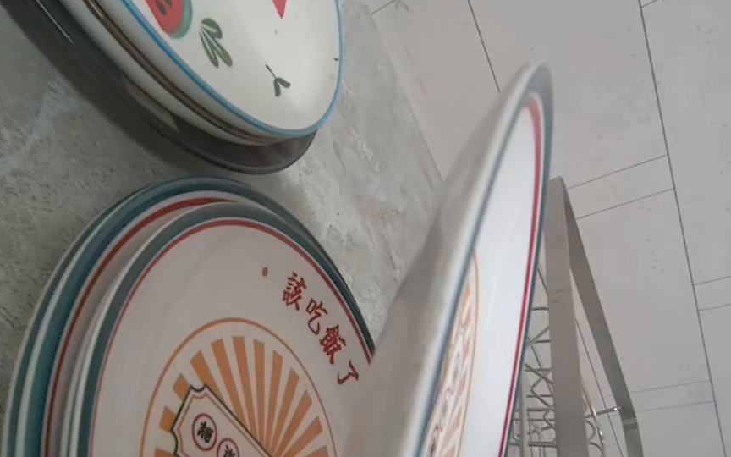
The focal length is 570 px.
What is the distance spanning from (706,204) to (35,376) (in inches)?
25.74

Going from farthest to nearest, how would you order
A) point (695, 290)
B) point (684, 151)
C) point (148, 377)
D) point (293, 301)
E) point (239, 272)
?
point (695, 290) → point (684, 151) → point (293, 301) → point (239, 272) → point (148, 377)

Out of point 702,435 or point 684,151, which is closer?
point 684,151

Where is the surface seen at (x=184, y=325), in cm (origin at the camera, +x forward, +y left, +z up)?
(17.5, 6.0, -3.0)

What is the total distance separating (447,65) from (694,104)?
222mm

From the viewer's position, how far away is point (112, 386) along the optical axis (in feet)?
0.450

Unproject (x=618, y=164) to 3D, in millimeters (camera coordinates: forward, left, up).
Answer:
(616, -245, 52)

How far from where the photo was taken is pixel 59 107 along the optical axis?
185 millimetres

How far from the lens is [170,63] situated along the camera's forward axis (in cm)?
17.5

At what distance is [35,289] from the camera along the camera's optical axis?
0.157 meters

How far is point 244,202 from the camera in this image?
219 millimetres

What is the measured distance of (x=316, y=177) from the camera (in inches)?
13.65

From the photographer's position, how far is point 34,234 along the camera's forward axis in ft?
0.530

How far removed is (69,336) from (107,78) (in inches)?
3.22

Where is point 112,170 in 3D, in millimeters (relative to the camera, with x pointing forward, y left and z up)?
(199, 92, 19)

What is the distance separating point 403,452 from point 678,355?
0.762 metres

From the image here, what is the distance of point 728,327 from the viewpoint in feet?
2.281

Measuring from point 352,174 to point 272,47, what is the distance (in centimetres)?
13.9

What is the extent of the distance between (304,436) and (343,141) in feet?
0.721

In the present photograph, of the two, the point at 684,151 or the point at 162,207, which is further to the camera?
the point at 684,151

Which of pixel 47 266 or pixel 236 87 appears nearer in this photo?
pixel 47 266

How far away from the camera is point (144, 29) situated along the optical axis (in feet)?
0.546

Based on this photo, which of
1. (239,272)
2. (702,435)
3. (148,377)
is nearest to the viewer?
(148,377)
